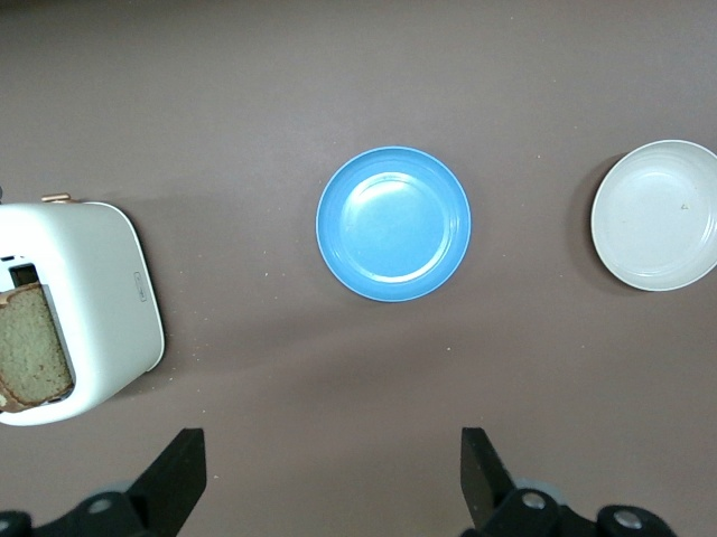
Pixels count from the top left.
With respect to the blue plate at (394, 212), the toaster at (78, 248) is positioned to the left in the frame.
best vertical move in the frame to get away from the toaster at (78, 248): down
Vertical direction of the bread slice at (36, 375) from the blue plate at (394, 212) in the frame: down
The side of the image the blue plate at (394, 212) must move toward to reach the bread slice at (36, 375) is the left.
